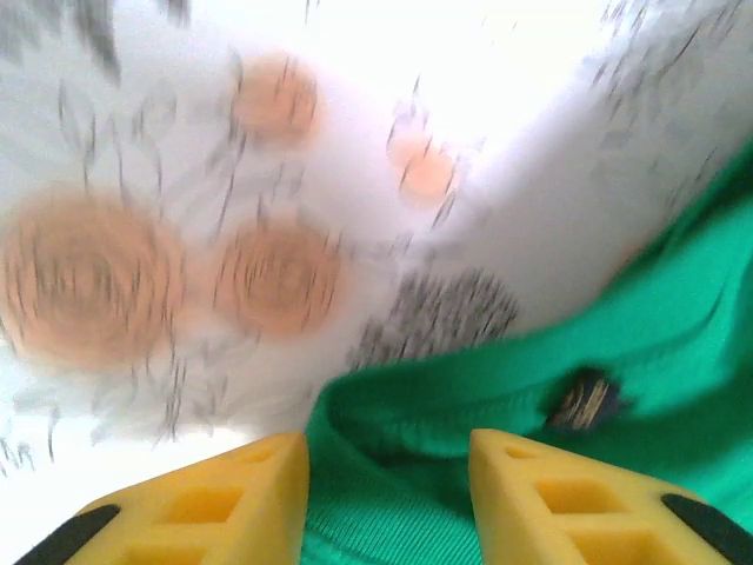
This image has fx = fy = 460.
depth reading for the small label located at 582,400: 11.8 centimeters
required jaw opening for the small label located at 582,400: 1.3 centimeters
